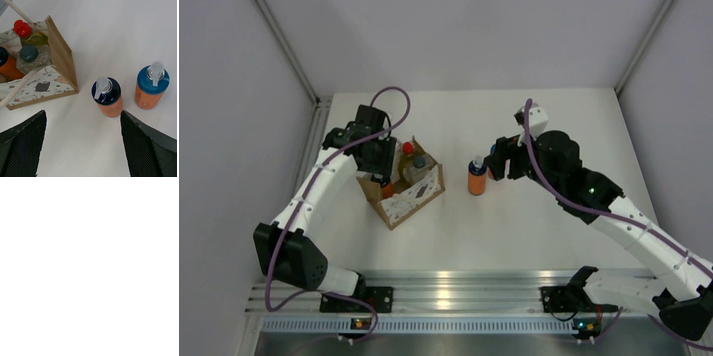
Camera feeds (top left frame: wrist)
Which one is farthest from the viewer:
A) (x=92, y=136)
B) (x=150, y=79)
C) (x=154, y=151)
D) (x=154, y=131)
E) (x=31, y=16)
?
(x=31, y=16)

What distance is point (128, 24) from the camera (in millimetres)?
516

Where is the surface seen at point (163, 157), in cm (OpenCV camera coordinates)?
(3.0, 2.8, 6.8)

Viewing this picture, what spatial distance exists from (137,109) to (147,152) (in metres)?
0.351

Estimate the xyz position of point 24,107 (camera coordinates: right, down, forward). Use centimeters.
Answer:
(-18.8, 5.7, 49.4)

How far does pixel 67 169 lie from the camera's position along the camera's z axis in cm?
40.9

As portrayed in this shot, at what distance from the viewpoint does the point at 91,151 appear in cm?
41.1

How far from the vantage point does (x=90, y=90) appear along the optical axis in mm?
468

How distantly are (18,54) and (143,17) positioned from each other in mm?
381

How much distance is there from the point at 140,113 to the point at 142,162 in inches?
13.44

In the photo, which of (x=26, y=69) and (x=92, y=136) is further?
(x=92, y=136)

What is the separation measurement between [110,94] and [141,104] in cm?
12.6

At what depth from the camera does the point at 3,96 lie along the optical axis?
1.405 feet

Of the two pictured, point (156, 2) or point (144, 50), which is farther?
point (156, 2)

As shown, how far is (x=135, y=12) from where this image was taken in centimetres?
52.5

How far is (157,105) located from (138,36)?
0.210 metres

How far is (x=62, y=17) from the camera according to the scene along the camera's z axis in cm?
58.3

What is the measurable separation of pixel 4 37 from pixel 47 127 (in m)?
0.255

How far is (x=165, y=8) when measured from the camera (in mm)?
508

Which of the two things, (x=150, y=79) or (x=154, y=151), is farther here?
(x=150, y=79)

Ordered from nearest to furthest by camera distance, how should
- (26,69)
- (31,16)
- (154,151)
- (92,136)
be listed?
(154,151)
(26,69)
(92,136)
(31,16)

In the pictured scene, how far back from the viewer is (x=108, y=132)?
0.418 m

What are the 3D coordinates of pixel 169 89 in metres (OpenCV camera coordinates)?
(0.204, 0.003, 0.423)
